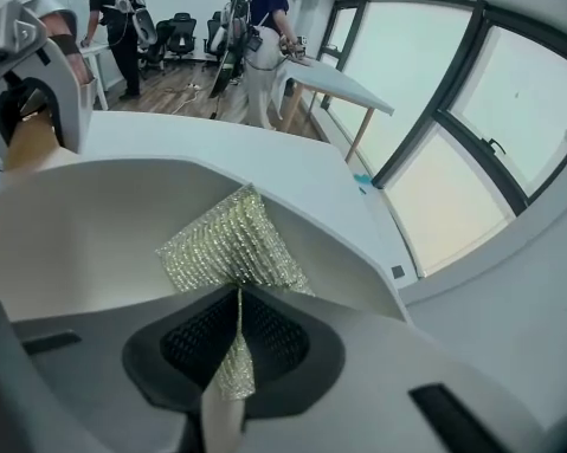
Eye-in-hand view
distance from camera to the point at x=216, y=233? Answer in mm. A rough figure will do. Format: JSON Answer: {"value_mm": 115}
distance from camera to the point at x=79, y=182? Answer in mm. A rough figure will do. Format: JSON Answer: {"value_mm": 64}
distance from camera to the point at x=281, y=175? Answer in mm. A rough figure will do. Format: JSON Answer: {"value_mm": 251}
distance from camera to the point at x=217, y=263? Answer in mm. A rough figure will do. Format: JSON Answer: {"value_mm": 117}
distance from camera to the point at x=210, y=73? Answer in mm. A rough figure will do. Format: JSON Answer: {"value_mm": 2332}
